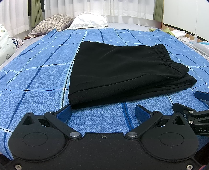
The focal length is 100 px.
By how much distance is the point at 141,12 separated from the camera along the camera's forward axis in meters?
1.308

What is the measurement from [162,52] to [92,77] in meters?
0.248

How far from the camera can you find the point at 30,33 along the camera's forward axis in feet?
2.628

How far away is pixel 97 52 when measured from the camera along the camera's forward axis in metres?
0.275

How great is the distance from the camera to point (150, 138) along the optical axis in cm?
5.1

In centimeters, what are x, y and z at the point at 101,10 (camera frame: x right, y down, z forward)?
(-5.5, -118.8, 129.5)

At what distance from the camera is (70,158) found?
37mm

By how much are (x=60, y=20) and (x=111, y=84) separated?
1.244 meters

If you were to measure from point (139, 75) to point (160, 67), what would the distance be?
10.8 cm

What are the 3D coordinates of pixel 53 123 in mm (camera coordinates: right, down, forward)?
(-43, 35, 68)

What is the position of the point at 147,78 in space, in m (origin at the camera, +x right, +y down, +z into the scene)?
(0.077, -0.006, 0.162)

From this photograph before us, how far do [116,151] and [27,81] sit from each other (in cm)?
26.9

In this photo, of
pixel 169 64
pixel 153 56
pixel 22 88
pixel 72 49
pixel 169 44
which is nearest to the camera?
pixel 22 88

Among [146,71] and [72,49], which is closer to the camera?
[146,71]

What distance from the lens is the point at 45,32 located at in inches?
33.42

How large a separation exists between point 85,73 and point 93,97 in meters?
0.072

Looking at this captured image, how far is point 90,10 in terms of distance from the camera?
1.296 m

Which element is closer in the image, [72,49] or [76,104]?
[76,104]

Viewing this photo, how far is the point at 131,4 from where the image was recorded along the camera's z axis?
1.225m

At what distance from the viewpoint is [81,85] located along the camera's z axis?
0.160 metres

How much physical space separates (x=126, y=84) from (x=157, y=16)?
1865 mm

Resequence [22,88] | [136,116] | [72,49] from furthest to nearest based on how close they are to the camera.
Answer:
1. [72,49]
2. [22,88]
3. [136,116]
